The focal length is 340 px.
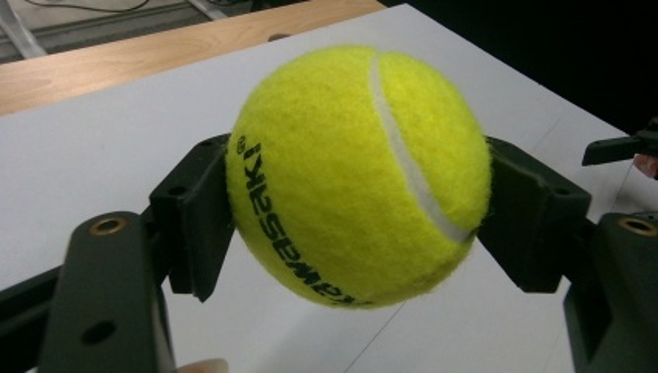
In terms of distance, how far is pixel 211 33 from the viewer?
1.402 feet

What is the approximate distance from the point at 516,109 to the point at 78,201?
0.47 meters

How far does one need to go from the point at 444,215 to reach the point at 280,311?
169 mm

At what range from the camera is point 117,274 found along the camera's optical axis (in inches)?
2.30

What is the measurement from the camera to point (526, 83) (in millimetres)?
483

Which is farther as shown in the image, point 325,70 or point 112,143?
point 112,143

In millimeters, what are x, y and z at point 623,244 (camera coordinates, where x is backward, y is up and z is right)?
(-64, -11, 56)

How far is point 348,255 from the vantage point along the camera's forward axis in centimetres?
5.9

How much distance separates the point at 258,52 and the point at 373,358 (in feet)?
1.10

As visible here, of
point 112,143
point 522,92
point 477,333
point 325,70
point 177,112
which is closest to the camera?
point 325,70

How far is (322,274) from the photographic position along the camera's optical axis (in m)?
0.06

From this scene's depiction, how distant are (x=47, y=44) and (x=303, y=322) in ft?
5.66

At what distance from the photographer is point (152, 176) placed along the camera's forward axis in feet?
0.82

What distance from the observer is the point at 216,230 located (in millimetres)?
84

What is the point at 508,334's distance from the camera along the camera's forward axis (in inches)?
9.12

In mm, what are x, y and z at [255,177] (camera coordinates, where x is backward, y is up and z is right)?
(-62, 2, -14)

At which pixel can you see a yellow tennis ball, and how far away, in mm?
[360,174], 55 mm

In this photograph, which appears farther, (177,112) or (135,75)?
(135,75)
